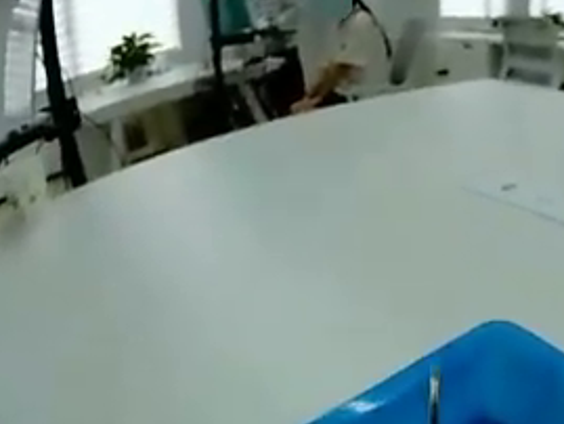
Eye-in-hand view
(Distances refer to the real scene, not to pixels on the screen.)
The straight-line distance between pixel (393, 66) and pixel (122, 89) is 153 cm.
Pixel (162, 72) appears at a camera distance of 293 cm.
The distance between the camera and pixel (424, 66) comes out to 324 cm.
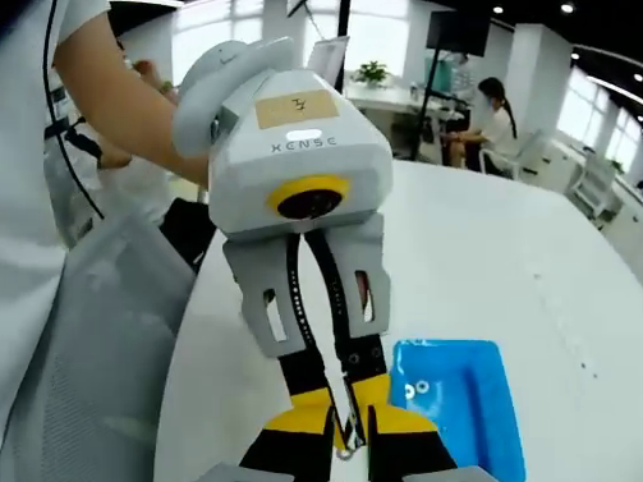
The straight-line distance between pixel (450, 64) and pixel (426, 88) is 25 cm.
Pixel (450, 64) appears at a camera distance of 133 cm.
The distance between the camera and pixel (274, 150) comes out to 8 cm.
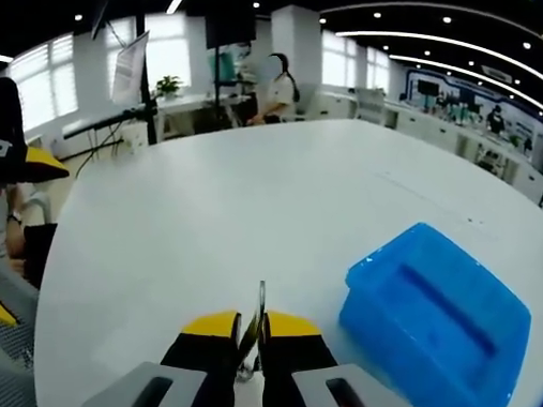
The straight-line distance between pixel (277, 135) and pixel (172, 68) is 387 cm.
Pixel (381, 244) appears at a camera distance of 24 cm.
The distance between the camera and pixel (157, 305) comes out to 16 cm.
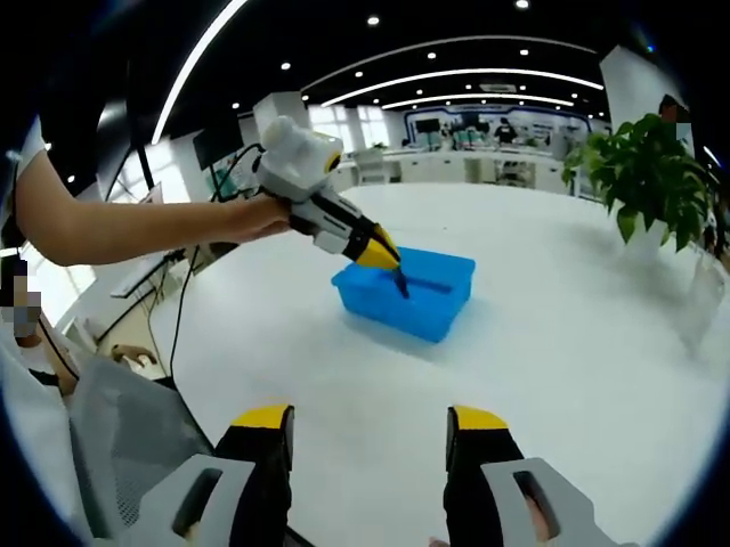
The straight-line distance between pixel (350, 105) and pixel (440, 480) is 690 cm.
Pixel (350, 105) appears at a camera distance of 484 cm.
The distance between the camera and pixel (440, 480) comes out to 15 cm.
